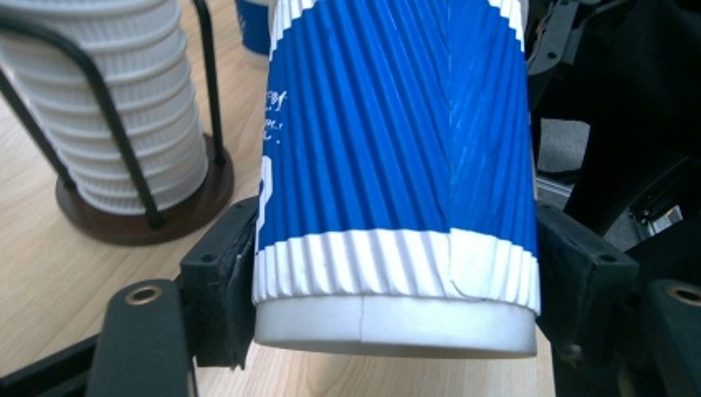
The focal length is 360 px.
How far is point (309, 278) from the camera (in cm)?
5.7
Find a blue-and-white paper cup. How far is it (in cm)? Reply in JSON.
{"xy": [397, 262], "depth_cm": 5.4}
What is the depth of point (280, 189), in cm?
6.6
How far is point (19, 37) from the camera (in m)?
0.139
